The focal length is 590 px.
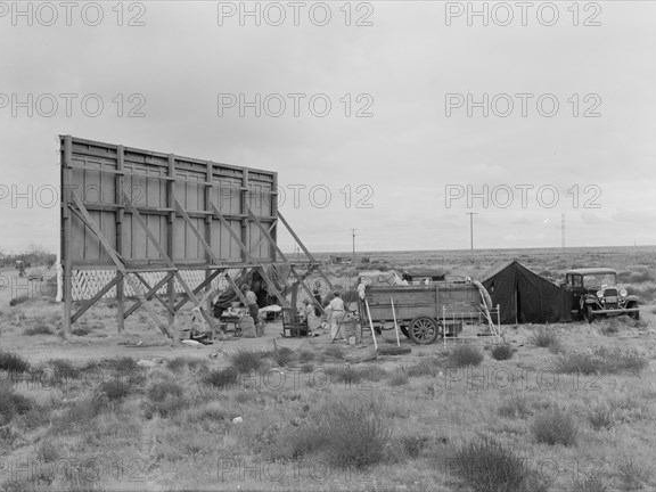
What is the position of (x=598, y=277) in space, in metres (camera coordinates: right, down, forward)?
(10.60, 1.23, 23.00)

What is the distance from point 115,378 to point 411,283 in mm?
9685

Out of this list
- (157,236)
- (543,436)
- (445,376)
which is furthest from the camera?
(157,236)

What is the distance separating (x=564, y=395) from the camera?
10.3m

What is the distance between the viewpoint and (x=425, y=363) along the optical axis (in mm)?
13121

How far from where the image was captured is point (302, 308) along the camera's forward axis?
25.5 meters

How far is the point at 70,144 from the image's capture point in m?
16.5

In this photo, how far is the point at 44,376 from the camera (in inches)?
480

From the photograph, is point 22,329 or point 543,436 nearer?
point 543,436

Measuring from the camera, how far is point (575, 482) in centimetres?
660

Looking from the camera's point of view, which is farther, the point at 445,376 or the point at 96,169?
the point at 96,169

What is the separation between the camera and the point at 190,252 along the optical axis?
21181 mm

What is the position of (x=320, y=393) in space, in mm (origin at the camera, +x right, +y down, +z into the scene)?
(-134, 2670, 10625)

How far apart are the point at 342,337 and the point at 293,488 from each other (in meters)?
11.5

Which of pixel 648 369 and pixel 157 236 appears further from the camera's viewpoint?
pixel 157 236

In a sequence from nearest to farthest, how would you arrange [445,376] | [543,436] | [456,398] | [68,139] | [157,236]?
[543,436] < [456,398] < [445,376] < [68,139] < [157,236]

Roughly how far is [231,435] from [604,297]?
17517 millimetres

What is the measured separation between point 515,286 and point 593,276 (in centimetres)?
335

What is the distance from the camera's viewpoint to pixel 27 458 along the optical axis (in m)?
7.58

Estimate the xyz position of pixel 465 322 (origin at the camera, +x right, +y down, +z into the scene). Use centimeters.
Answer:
(412, 231, 1760)

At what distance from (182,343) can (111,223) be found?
4416mm

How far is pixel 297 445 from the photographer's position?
7.66 meters

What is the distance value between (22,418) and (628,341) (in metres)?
15.8
